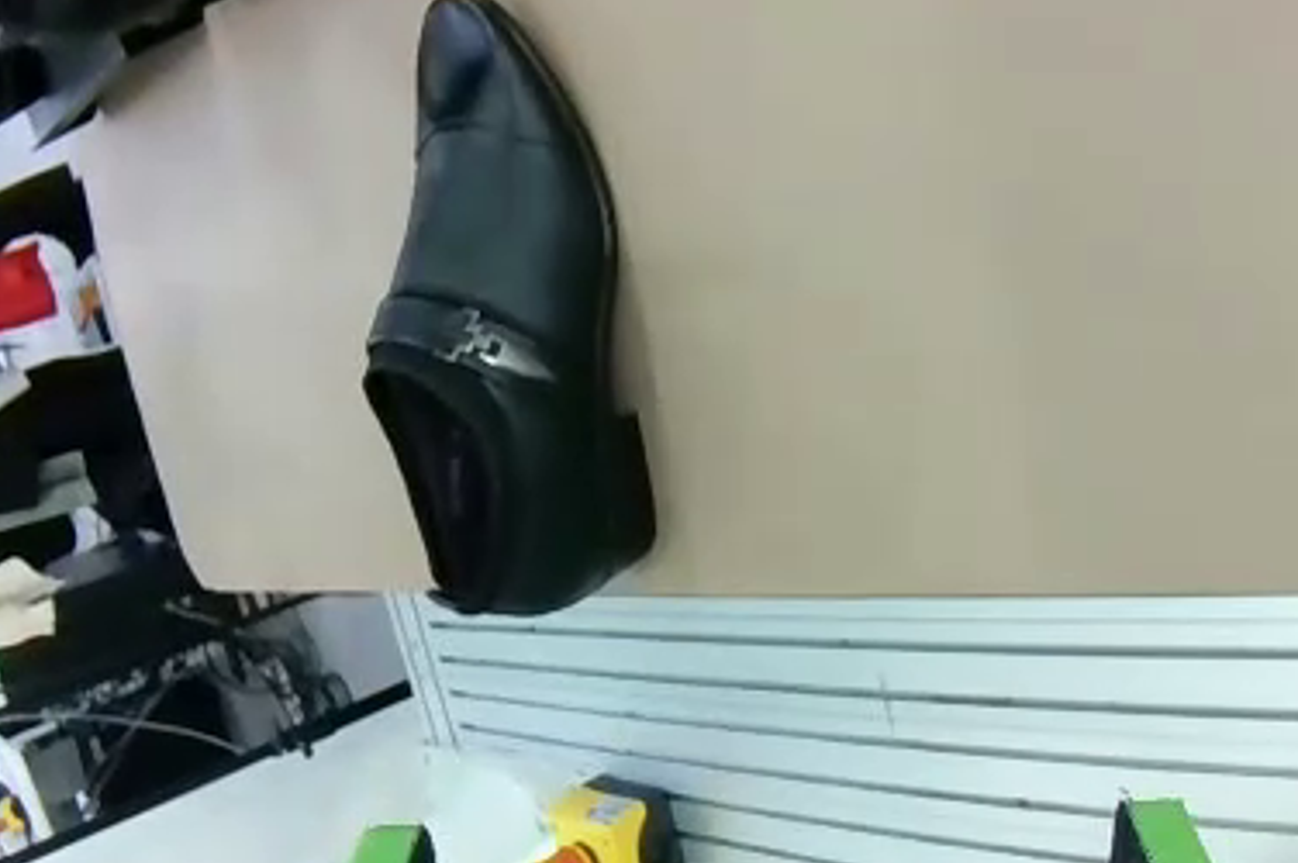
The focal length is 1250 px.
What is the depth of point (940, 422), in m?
0.447
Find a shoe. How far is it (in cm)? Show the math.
Location: (516, 443)
Edge pixels: (378, 319), (614, 286)
Span in the image = √((614 − 378)² + (319 − 286)²) = 238 px
True span ≈ 10.1 cm
Distance = focal length × true span ÷ span in the image = 1250 × 10.1 ÷ 238 = 53.0 cm
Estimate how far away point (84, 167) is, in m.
0.917
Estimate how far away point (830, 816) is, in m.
0.753
